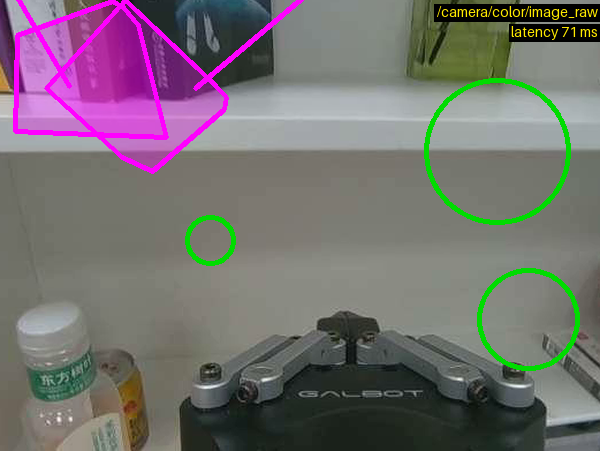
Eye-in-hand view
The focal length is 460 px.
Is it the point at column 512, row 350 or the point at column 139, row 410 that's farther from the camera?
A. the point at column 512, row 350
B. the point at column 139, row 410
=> A
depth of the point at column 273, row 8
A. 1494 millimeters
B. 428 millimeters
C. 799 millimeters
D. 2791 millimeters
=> B
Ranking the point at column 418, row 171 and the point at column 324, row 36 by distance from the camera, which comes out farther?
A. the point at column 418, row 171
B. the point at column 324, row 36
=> A
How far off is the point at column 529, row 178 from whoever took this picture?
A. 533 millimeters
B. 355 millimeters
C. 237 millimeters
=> A
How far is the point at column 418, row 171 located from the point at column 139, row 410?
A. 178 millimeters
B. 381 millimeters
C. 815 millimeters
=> B
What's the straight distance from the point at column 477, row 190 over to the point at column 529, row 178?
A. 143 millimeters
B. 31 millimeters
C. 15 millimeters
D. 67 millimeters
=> D
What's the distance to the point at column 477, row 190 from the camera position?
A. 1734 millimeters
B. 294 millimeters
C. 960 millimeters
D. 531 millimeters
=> D
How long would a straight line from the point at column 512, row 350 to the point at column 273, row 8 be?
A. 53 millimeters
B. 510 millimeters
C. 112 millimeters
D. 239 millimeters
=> B
